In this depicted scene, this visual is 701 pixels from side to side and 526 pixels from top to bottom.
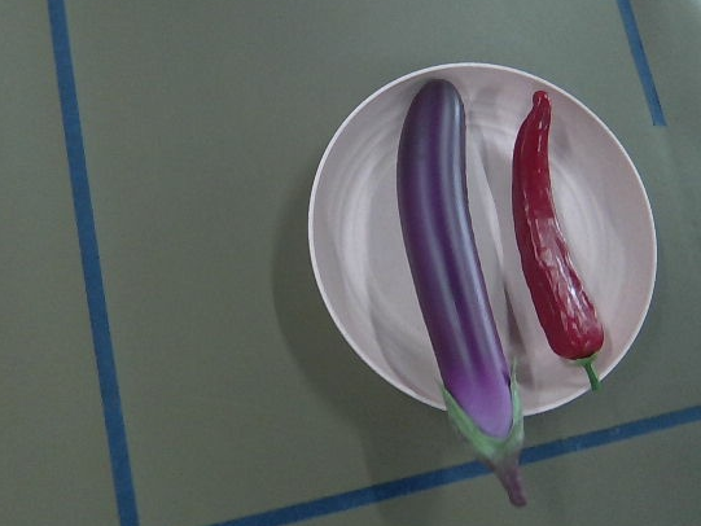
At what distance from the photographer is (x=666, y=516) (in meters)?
0.392

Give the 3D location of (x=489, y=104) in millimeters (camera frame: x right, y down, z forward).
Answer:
(95, -109, 412)

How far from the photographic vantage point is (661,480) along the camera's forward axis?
396 mm

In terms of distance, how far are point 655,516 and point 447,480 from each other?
141 millimetres

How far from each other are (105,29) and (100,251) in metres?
0.146

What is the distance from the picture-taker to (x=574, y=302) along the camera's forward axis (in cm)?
36.8

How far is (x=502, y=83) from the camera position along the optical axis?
1.323ft

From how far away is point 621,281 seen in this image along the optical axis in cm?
40.0

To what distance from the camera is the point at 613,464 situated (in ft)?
1.288

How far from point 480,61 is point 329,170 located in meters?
0.150

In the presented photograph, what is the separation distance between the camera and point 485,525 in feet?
1.220

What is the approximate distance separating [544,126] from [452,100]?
71 millimetres

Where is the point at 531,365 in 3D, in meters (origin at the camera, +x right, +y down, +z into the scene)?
(0.112, 0.064, 0.374)

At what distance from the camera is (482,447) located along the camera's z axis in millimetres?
315

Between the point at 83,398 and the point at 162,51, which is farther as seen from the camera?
the point at 162,51

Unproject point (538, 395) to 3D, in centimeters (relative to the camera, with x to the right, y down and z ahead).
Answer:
(11.2, 7.9, 36.0)

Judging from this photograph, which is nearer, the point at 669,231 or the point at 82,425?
the point at 82,425

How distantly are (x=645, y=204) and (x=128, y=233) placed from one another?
0.331 m

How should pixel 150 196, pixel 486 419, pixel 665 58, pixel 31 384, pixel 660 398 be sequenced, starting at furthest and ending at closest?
pixel 665 58, pixel 660 398, pixel 150 196, pixel 31 384, pixel 486 419

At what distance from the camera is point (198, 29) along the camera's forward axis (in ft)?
1.298

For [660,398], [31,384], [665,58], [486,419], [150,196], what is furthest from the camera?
[665,58]

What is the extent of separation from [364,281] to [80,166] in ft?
0.617
